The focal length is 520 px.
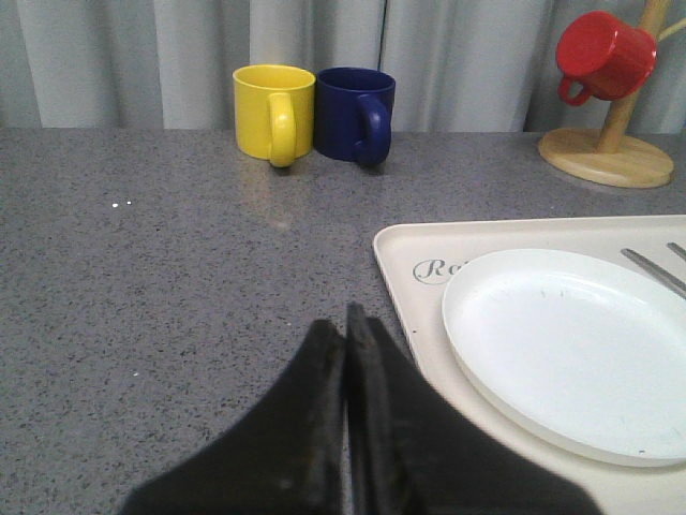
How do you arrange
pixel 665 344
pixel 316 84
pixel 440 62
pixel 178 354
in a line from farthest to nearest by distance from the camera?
pixel 440 62
pixel 316 84
pixel 665 344
pixel 178 354

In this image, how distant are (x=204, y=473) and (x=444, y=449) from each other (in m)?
0.029

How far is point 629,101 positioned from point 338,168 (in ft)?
1.081

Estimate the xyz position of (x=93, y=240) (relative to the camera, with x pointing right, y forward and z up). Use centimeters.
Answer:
(-20.1, 42.5, -0.6)

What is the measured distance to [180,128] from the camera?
0.632m

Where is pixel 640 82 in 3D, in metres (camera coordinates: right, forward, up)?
(0.295, 0.527, 0.151)

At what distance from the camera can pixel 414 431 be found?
0.071 m

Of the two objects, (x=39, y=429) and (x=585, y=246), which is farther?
(x=585, y=246)

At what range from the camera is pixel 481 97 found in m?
0.663

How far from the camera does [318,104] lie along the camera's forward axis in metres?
0.571

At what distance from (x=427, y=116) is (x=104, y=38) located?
39.1 centimetres

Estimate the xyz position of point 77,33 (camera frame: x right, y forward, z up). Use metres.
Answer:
(-0.287, 0.571, 0.215)

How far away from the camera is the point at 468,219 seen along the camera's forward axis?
494 mm

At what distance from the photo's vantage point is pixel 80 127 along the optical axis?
61.9 cm

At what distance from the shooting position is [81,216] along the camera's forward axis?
1.490 ft

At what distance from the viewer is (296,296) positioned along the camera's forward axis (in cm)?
38.1

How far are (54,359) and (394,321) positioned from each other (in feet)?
0.707

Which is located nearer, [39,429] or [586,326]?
[39,429]

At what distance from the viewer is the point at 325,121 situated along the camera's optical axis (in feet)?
1.883

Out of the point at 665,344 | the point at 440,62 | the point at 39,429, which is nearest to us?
the point at 39,429

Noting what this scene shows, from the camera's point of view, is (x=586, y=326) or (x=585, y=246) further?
(x=585, y=246)

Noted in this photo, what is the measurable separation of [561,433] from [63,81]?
59.6cm

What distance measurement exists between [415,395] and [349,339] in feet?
0.100
